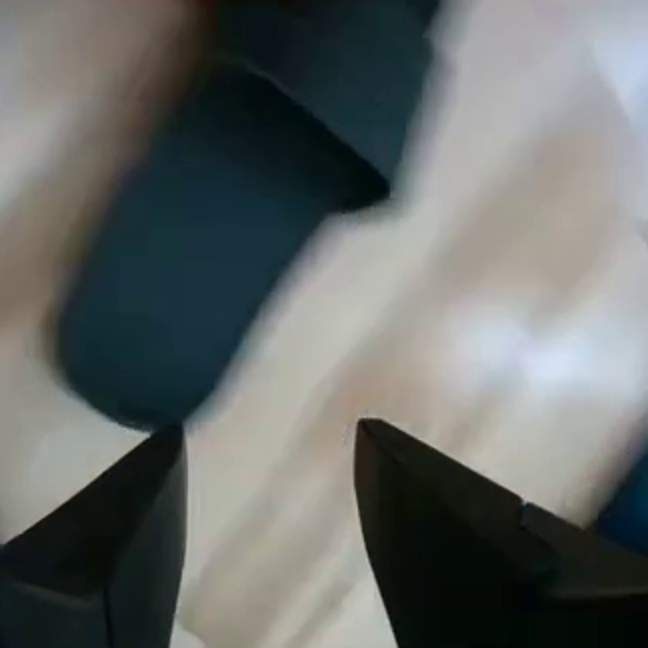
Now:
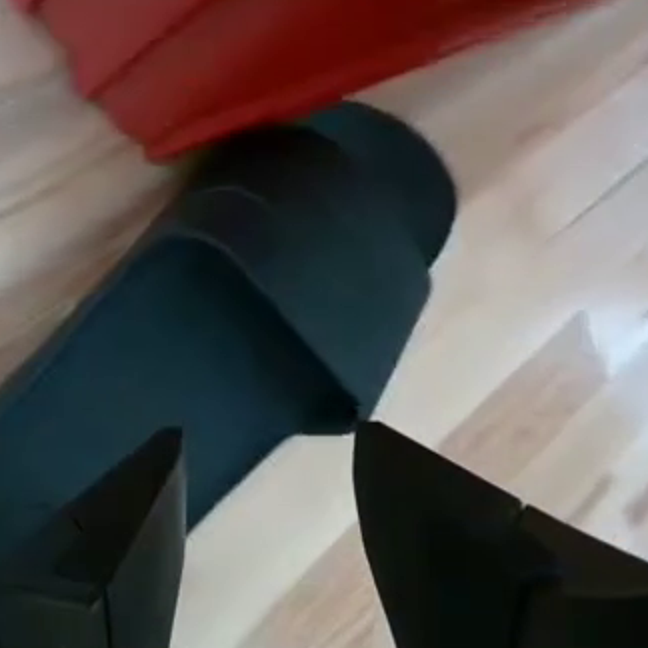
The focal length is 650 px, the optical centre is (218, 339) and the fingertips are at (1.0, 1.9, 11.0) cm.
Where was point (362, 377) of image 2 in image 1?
[385, 154]
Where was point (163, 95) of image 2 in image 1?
out of view
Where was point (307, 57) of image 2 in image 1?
out of view
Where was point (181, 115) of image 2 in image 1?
out of view
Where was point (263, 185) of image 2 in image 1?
out of view
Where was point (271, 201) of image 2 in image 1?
[301, 17]
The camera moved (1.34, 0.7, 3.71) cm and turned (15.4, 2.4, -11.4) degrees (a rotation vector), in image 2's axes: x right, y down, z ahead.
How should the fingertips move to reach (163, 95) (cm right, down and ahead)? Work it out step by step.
In image 1: out of view, so can't triangulate
Estimated depth ≈ 20.5 cm
Right of the camera = (x - centre x) · depth / focal length = (163 - 218) · 20.5 / 650 = -1.7 cm
Down from the camera = (y - centre y) · depth / focal length = (95 - 339) · 20.5 / 650 = -7.7 cm
Offset = (right, down, depth) - fingertips = (-1.7, -7.7, 20.5) - (1.0, 1.9, 11.0) = (-2.7, -9.6, 9.5) cm
Between the fingers? no
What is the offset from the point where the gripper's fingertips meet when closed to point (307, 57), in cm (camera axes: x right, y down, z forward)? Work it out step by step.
In image 1: out of view, so can't triangulate
Estimated depth ≈ 16.1 cm
Right of the camera = (x - centre x) · depth / focal length = (307 - 218) · 16.1 / 650 = 2.2 cm
Down from the camera = (y - centre y) · depth / focal length = (57 - 339) · 16.1 / 650 = -7.0 cm
Offset = (right, down, depth) - fingertips = (2.2, -7.0, 16.1) - (1.0, 1.9, 11.0) = (1.2, -8.9, 5.1) cm
Between the fingers? no
